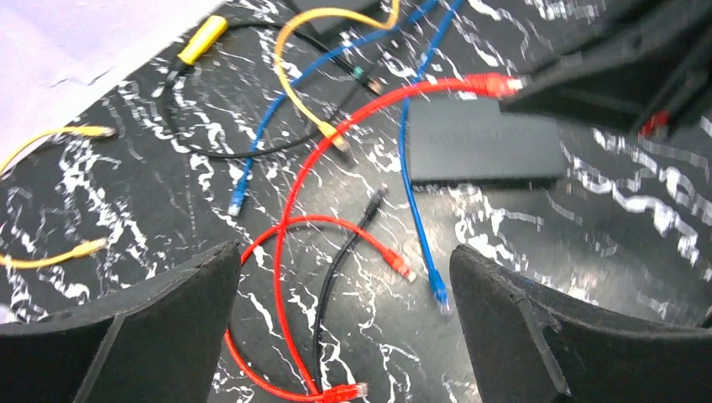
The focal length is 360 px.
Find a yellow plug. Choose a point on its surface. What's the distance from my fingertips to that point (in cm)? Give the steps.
Where the fingertips would meet: at (343, 248), depth ≈ 14.9 cm
Yellow plug: at (325, 125), depth ≈ 42.4 cm
Forward = object depth − fingertip depth = 42.4 − 14.9 = 27.5 cm
Right of the fingertips ≈ -2.6 cm
Down from the fingertips ≈ -11.0 cm
Straight-line distance = √(forward² + right² + down²) = √(27.5² + (-2.6)² + (-11.0)²) = 29.7 cm
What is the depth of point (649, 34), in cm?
18.1
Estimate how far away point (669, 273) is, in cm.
35.1
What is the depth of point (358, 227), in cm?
40.4
